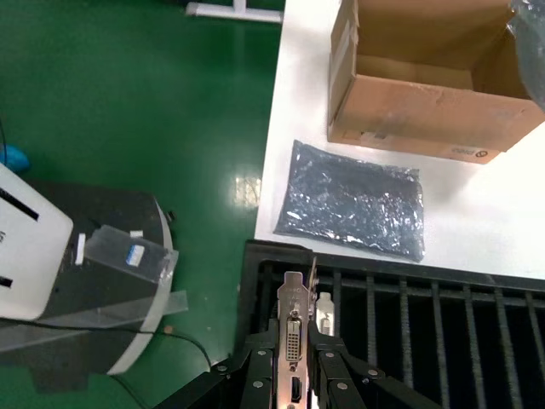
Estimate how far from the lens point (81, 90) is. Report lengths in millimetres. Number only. 1441
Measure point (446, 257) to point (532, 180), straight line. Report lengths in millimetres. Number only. 255
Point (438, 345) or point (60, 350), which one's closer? point (438, 345)
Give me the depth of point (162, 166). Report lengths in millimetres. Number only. 1329
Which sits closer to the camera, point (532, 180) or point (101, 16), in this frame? point (532, 180)
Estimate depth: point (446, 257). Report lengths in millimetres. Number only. 540
